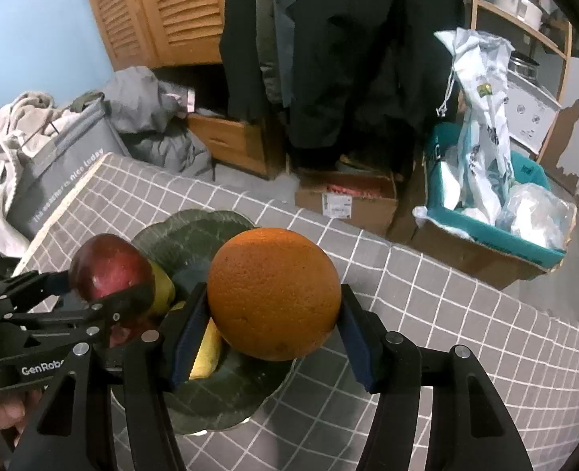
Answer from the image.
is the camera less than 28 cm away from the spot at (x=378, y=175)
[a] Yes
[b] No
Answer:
[b]
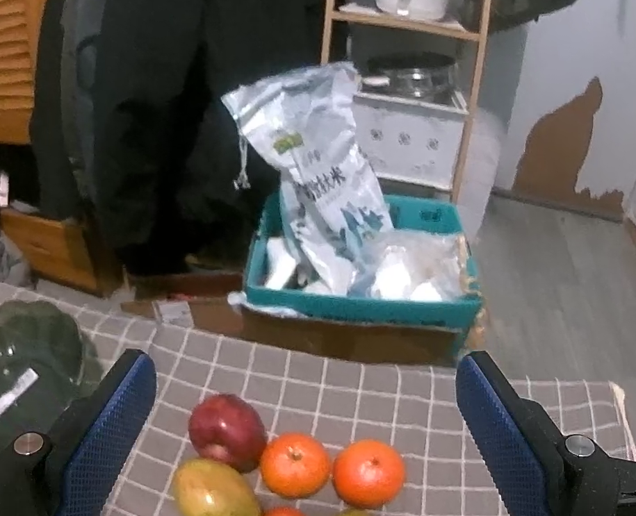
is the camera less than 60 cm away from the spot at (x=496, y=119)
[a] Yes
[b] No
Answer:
[b]
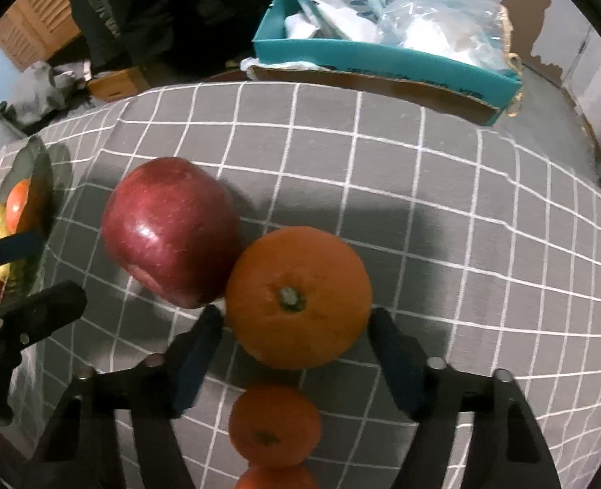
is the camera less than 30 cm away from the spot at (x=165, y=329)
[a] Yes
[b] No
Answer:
[a]
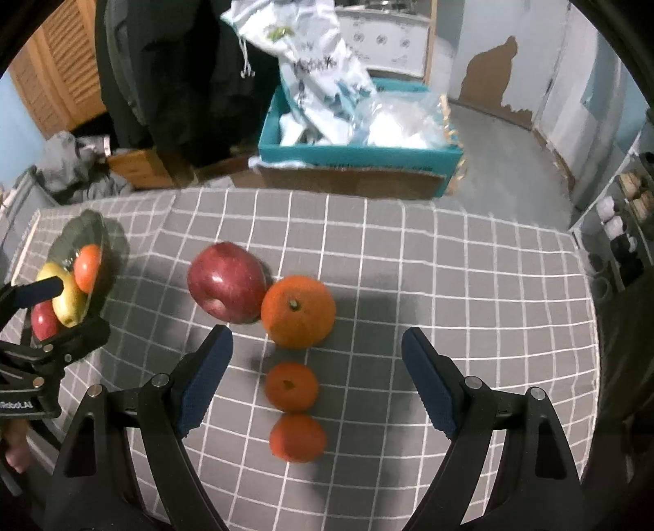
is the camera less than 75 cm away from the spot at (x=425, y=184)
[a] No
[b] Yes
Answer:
[b]
